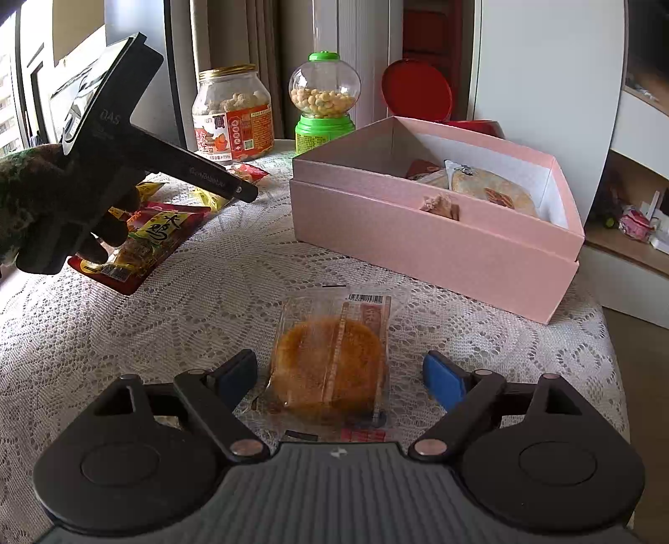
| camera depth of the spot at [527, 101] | 24.8 in. |
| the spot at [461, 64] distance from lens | 32.3 in. |
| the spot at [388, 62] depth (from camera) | 25.8 in. |
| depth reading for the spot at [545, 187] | 10.8 in. |
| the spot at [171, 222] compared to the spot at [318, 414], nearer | The spot at [318, 414]. |
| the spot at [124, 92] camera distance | 5.0 in. |
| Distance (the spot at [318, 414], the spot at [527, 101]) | 36.1 in. |
